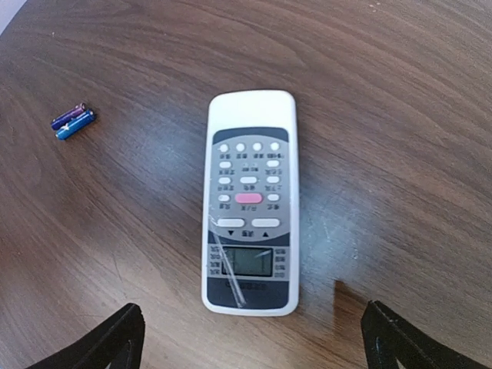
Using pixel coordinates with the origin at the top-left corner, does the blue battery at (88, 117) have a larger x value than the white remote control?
no
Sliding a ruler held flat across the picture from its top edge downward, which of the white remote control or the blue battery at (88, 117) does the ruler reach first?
the blue battery
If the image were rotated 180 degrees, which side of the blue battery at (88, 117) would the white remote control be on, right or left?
left
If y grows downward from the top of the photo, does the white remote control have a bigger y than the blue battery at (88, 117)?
yes
